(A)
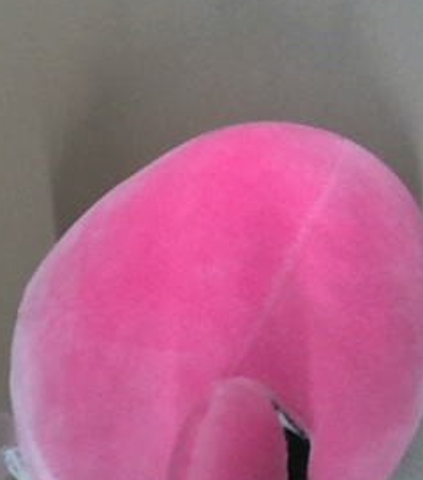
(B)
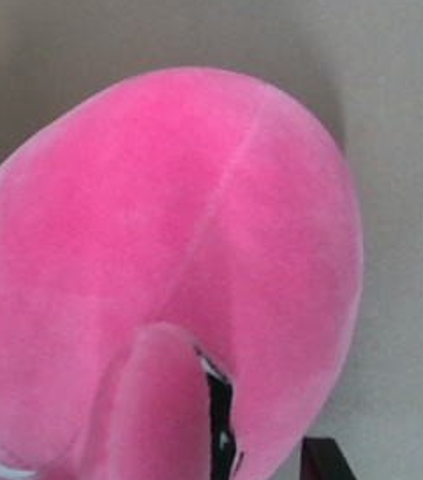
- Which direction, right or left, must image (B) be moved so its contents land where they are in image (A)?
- right
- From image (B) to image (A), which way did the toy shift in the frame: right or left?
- right
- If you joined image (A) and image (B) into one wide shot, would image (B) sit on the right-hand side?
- yes
